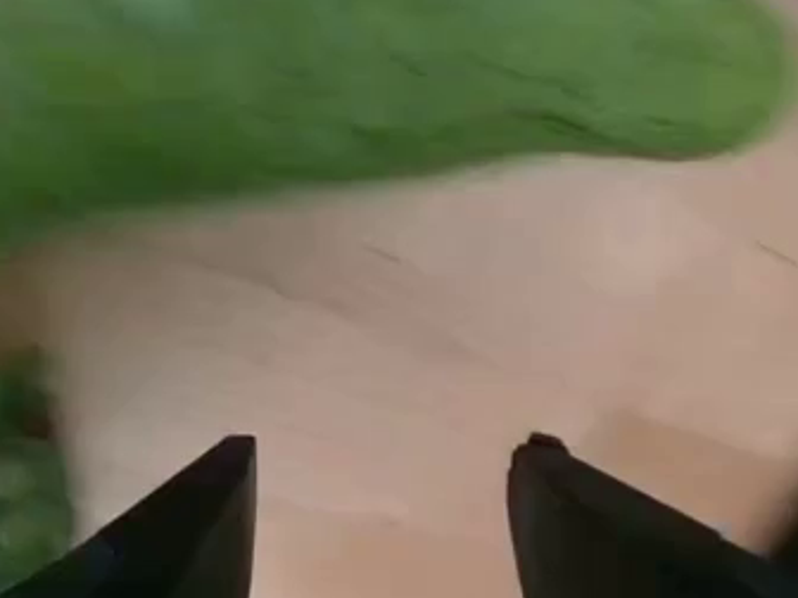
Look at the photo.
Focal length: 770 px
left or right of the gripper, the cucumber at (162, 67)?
left
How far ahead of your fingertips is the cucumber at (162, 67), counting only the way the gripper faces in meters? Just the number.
0.028
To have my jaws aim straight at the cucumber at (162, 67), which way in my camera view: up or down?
up
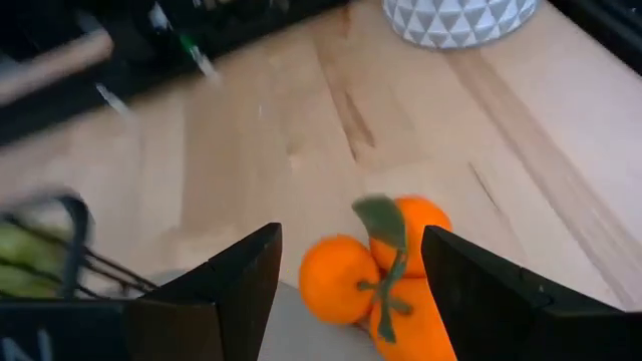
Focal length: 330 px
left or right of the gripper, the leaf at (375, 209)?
right
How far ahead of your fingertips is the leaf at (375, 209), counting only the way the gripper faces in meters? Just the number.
0.060
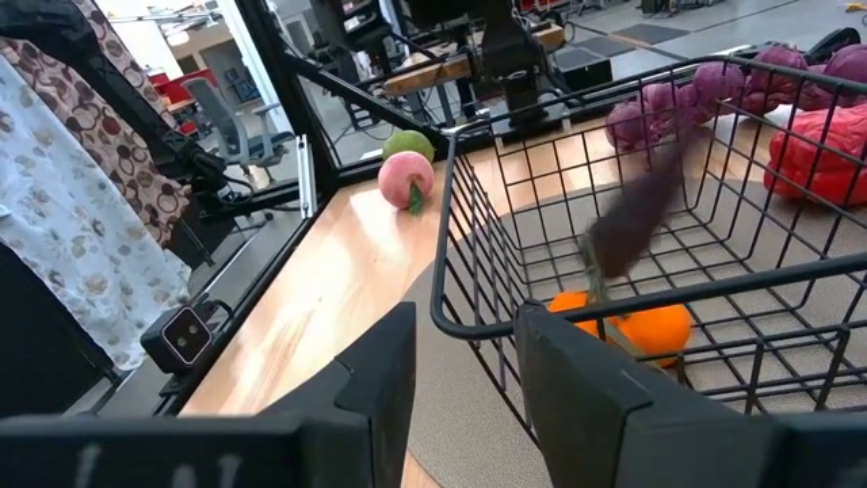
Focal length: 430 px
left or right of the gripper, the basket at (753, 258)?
right
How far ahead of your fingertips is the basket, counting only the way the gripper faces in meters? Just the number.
0.198
